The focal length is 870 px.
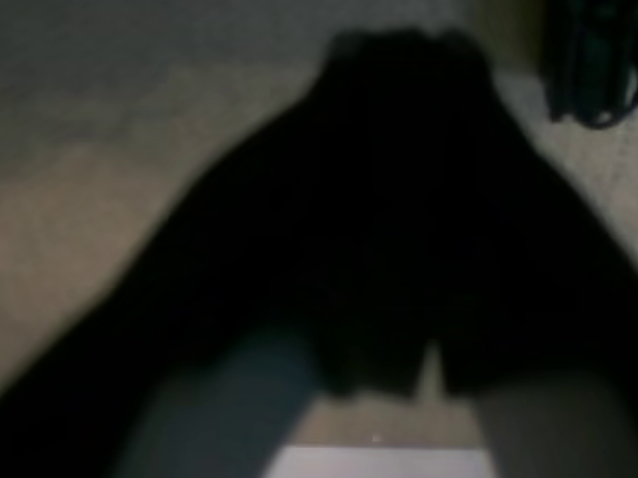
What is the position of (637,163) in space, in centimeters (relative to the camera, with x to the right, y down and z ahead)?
(30.0, -7.1, 79.2)

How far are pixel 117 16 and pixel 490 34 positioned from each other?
302 millimetres

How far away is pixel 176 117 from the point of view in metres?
0.772

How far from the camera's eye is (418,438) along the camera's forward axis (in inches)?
44.26

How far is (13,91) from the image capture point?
0.770m

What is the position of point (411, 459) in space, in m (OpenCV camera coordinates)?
(0.120, 0.274, 1.115)

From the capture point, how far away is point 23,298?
3.163 ft

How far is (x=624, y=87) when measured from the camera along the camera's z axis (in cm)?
68.9

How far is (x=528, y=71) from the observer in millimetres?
712

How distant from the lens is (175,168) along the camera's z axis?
2.672 feet

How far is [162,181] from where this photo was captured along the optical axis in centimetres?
82.6

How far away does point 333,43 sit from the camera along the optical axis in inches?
27.66

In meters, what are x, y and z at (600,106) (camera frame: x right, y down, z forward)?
(0.236, -0.111, 0.703)
